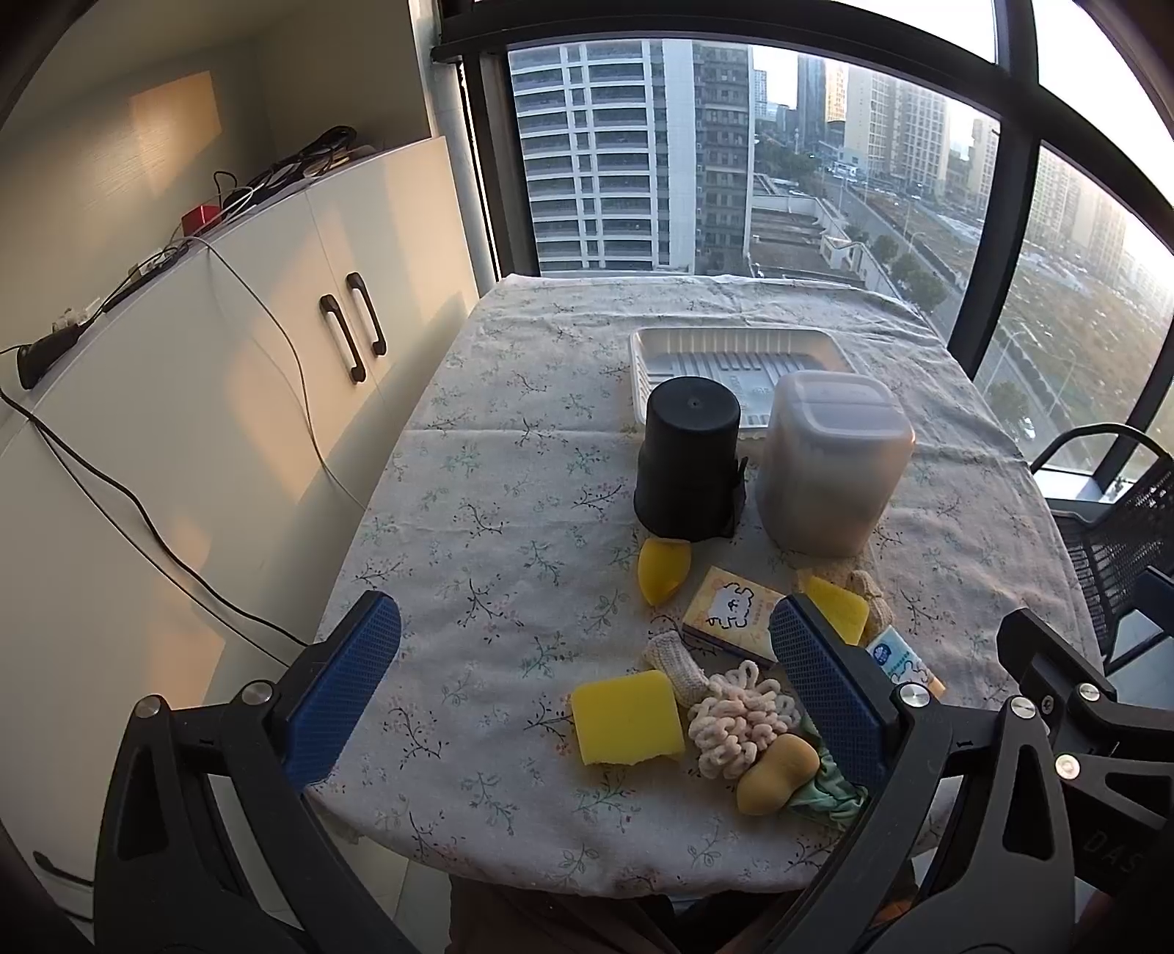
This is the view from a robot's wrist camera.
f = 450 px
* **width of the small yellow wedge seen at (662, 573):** 37 millimetres
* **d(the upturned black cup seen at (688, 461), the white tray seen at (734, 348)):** 301 millimetres
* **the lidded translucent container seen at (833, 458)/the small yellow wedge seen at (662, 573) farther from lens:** the small yellow wedge
